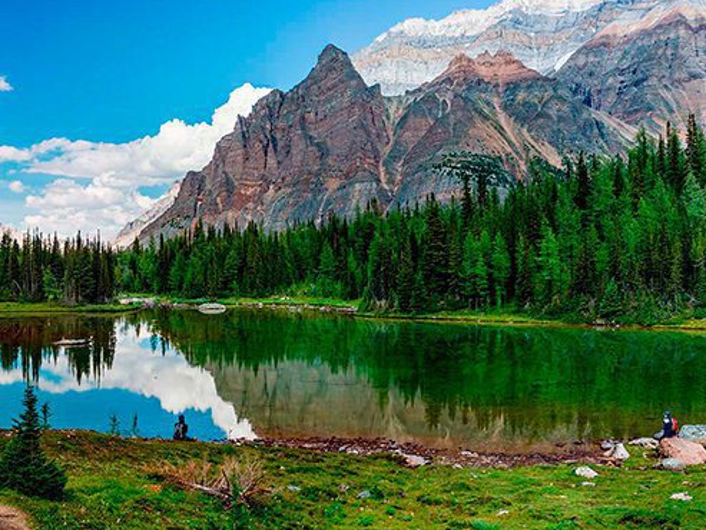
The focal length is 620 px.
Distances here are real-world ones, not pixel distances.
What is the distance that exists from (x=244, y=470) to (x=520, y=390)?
32.4m

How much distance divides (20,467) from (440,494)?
630 inches

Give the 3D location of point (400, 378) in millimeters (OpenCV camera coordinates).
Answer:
(4559, 10989, 59563)

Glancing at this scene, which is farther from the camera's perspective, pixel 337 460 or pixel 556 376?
pixel 556 376

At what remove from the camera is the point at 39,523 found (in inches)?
712

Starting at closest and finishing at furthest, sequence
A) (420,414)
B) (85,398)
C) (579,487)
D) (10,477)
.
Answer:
(10,477) < (579,487) < (420,414) < (85,398)

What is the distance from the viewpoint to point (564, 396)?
49.6 m

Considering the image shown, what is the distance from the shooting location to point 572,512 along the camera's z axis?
23005mm

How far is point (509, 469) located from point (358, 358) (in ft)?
138

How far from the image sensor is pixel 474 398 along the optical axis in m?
49.7

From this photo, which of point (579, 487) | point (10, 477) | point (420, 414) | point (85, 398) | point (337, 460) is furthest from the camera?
point (85, 398)

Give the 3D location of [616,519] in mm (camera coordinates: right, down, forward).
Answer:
(9257, 8950, 21655)

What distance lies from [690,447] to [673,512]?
1087 cm

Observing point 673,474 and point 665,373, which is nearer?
point 673,474

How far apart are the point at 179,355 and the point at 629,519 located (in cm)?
6648

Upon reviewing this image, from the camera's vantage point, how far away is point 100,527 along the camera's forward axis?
1861 cm

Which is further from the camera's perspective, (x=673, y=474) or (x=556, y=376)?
(x=556, y=376)

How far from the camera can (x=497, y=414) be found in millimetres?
44661

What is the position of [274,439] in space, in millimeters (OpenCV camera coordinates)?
(-5216, 11623, 41630)

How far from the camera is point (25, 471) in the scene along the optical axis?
2079 centimetres

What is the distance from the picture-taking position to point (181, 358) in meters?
77.4

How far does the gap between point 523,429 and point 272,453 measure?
17045 mm

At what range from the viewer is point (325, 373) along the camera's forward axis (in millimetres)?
64409
